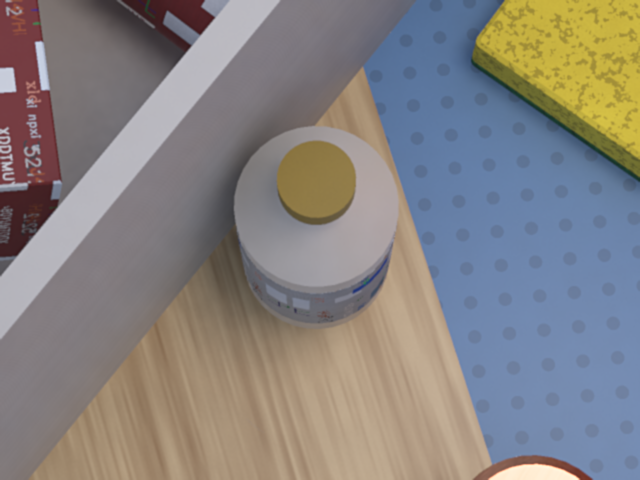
So how far away from us is the bottle located at (316, 225) in this picture?

754 mm.

State how much farther from the camera the point at (577, 116) is than the point at (10, 175).

140 mm.

Which lies at a shorter distance from the camera: the point at (506, 464) or the point at (173, 32)?

The point at (506, 464).

Give the depth of the point at (64, 147) relative to the camera.

892 mm.

What's the 3D distance the point at (506, 464) to the bottle located at (316, 225)?

116 mm.

Let me know the depth of the point at (514, 464).

745 mm.

What's the distance to the point at (419, 417) from the camera position?

870 mm.

